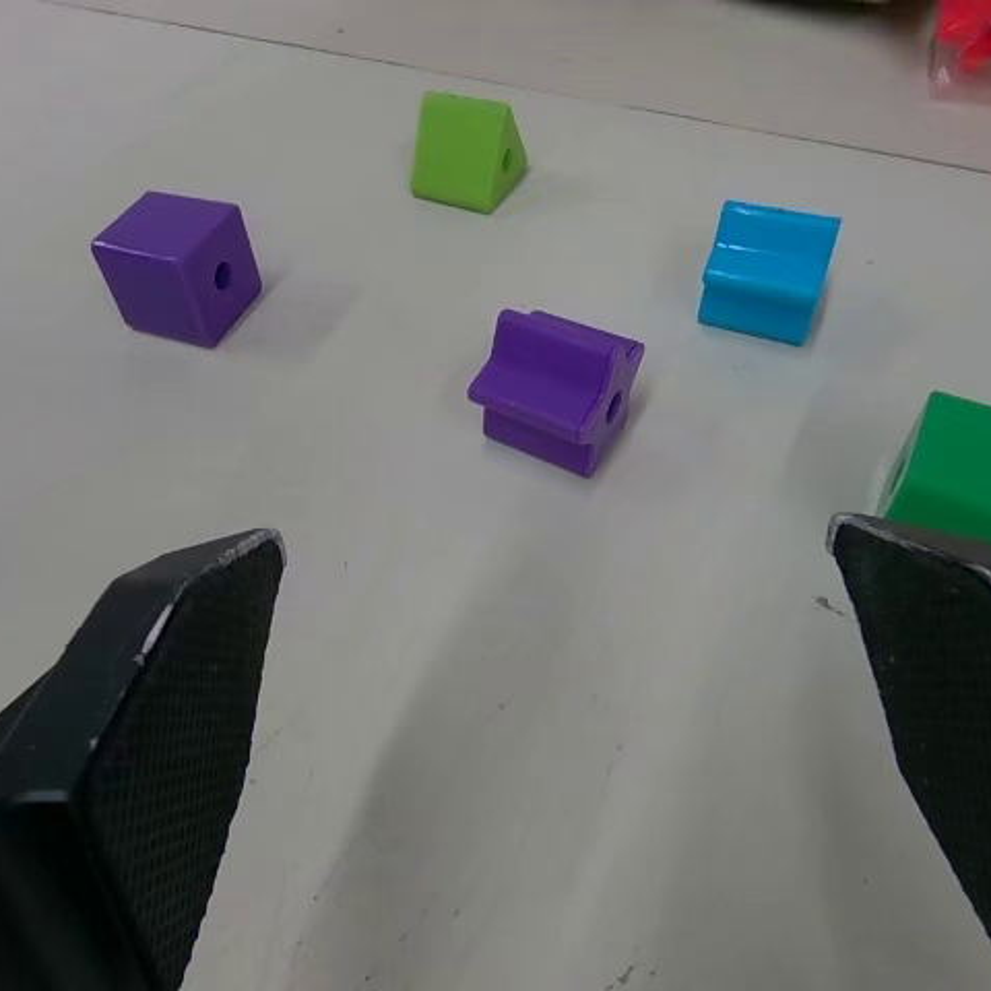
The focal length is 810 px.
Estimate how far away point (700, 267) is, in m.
0.240
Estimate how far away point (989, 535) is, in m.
0.145
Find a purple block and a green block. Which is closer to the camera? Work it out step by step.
Purple block: at (176, 259), depth ~ 19.7 cm
Green block: at (469, 164), depth ~ 25.3 cm
Comparison: 19.7 < 25.3
Closer to the camera: purple block
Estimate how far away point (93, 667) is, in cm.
6.5
